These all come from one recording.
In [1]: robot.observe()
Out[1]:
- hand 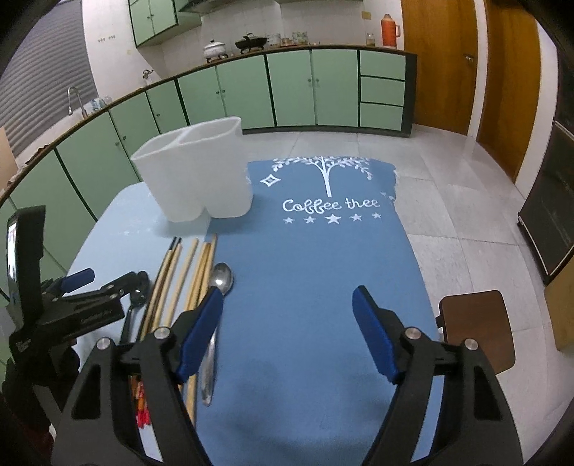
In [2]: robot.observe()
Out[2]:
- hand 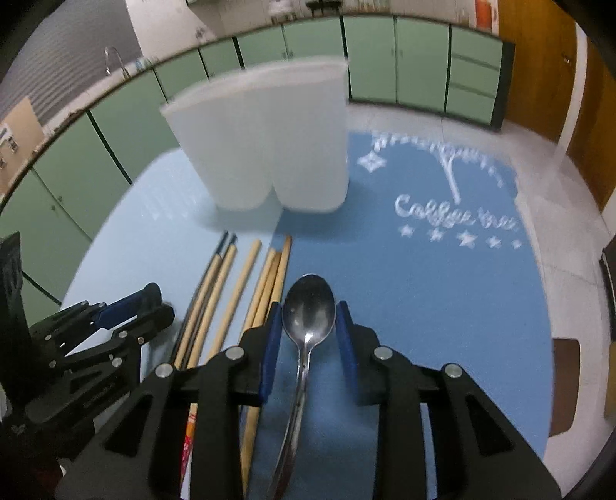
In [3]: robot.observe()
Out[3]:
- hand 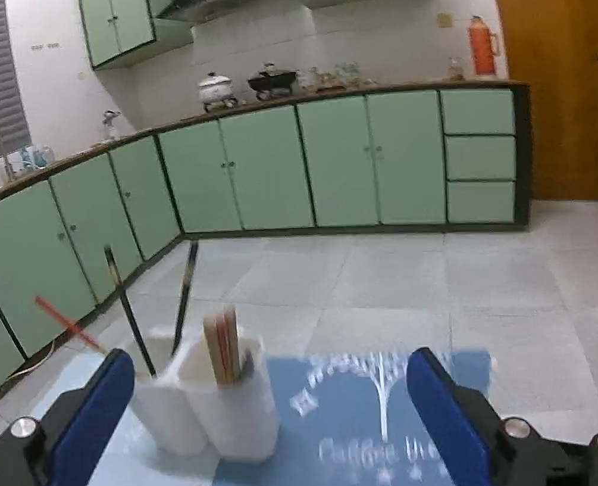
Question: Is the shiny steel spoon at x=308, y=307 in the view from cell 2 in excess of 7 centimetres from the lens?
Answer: yes

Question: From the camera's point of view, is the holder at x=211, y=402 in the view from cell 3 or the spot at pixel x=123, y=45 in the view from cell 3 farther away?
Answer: the spot at pixel x=123, y=45 in the view from cell 3

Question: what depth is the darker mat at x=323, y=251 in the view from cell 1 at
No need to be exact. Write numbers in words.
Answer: twenty-five centimetres

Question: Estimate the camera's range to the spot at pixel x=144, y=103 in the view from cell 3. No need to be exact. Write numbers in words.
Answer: two hundred sixty-one centimetres

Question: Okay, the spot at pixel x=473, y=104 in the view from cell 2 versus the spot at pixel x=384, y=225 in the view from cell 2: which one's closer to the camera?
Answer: the spot at pixel x=384, y=225 in the view from cell 2

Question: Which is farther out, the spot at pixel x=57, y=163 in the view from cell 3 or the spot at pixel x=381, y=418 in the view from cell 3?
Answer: the spot at pixel x=57, y=163 in the view from cell 3

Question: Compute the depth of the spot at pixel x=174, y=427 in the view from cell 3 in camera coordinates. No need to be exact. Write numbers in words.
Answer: thirty-one centimetres

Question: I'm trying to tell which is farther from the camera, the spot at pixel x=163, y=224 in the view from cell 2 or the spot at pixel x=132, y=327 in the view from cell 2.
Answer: the spot at pixel x=163, y=224 in the view from cell 2

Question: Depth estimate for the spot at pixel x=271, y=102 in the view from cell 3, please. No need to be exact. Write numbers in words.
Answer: one hundred eighty-two centimetres

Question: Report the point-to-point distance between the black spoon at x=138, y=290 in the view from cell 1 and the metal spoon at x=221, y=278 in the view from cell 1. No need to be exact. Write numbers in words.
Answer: eleven centimetres

